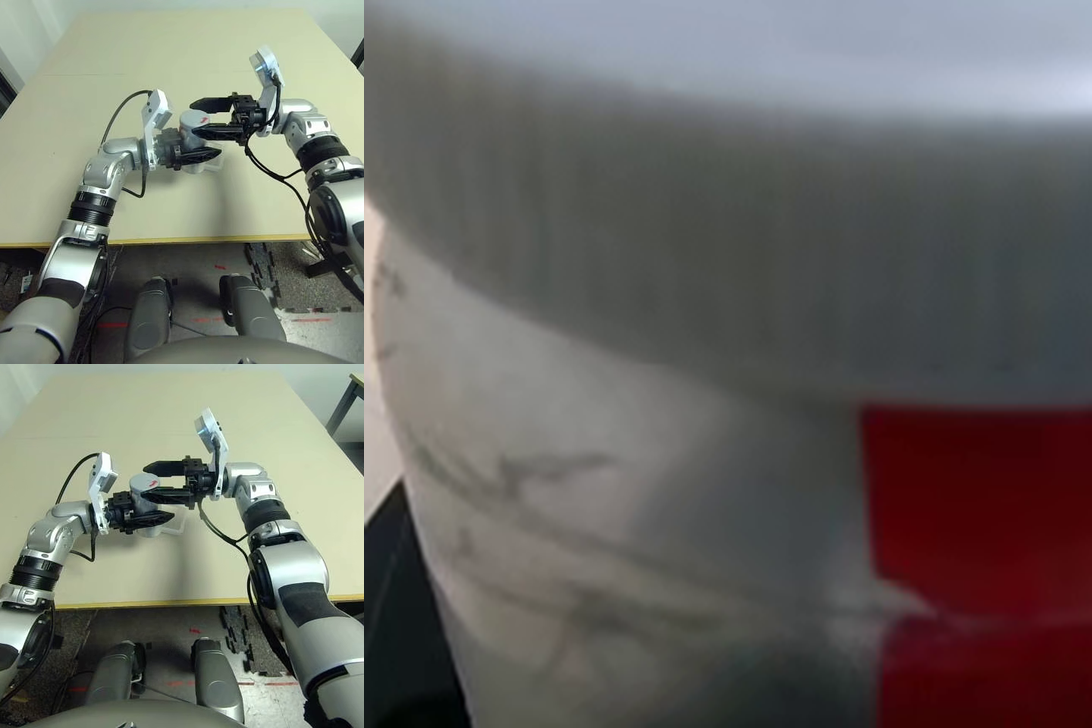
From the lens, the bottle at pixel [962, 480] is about 5.6 centimeters away.
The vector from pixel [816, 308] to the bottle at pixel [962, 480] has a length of 1.1 centimeters.
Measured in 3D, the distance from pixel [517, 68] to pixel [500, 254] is 0.9 centimeters.
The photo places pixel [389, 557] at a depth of 9.5 centimeters.
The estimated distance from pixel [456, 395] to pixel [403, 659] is 3.0 centimeters.
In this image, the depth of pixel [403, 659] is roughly 8.8 centimeters.
